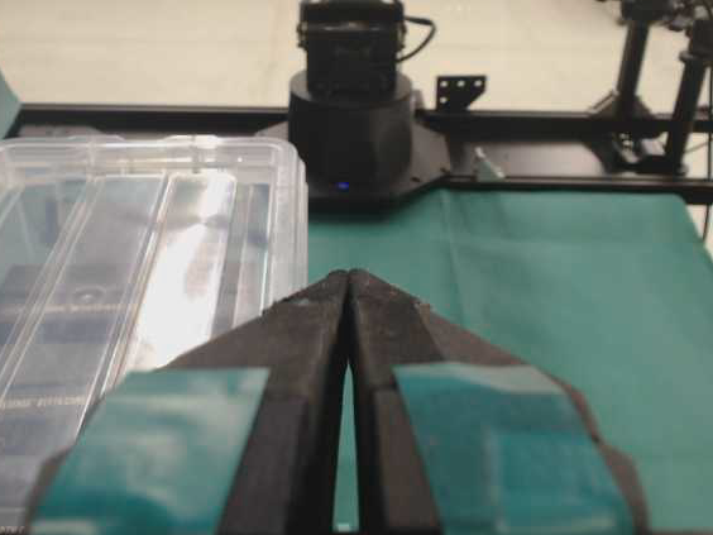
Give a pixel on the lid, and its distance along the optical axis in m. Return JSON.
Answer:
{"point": [183, 264], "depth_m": 0.479}
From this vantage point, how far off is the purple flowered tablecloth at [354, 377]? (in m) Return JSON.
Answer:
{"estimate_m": null}
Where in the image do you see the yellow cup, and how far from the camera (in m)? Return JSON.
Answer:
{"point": null, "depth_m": null}
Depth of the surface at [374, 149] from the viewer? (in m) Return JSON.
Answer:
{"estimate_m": 0.681}
